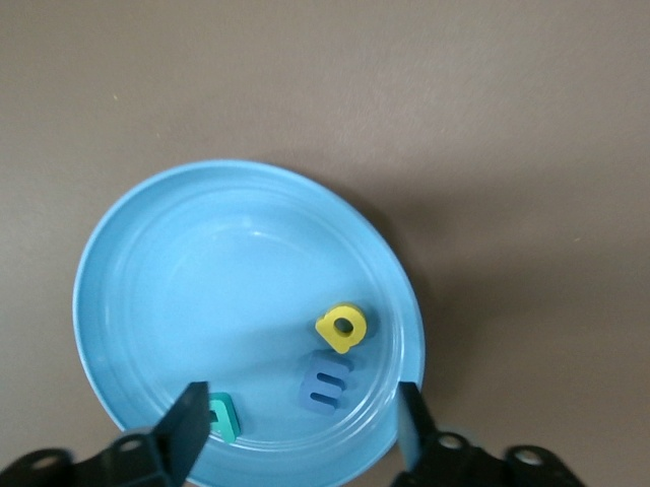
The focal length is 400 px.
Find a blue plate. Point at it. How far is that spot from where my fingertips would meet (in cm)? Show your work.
Where the fingertips would meet: pixel (303, 396), depth ~ 16.4 cm
Blue plate: pixel (210, 271), depth ~ 22.2 cm
Ahead = object depth - fingertip depth = 22.2 - 16.4 = 5.8 cm
Right of the fingertips ~ -5.6 cm
Down from the fingertips ~ -4.9 cm
Total distance = sqrt(ahead**2 + right**2 + down**2) = sqrt(5.8**2 + (-5.6)**2 + (-4.9)**2) = 9.4 cm
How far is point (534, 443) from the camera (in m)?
0.22
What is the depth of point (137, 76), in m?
0.21
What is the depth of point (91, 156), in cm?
22.6
